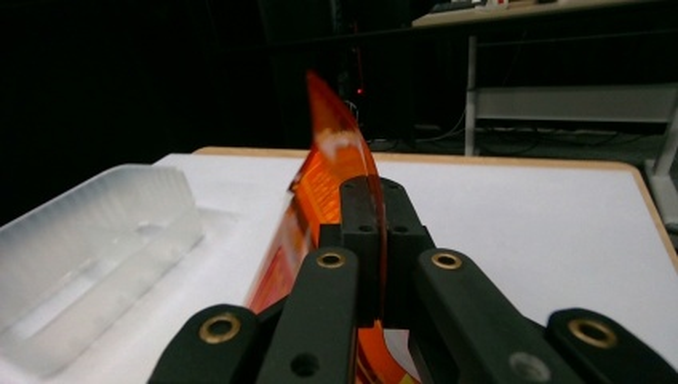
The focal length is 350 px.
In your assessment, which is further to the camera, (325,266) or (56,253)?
(56,253)

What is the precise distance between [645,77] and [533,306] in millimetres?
1629

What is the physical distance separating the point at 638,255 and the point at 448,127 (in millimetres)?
1843

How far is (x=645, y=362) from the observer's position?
1.96 inches

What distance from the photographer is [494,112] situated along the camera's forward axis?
1.624m

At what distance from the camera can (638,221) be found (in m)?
0.333

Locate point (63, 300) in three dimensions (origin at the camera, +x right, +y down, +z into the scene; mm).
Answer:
(-312, 123, 391)

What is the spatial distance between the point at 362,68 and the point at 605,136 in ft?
4.402

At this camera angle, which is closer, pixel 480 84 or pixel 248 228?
pixel 248 228

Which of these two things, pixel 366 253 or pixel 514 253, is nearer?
pixel 366 253

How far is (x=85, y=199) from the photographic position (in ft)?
1.416

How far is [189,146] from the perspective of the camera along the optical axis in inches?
61.34

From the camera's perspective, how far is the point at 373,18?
6.022 ft

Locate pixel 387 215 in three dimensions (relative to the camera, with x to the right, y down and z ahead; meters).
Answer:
(0.013, 0.006, 0.089)

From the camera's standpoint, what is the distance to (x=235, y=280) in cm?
36.4

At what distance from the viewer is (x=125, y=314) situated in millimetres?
351

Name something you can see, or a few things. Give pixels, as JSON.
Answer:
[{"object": "thin orange film", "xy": [333, 172]}]

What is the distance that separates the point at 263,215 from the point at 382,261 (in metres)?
0.400
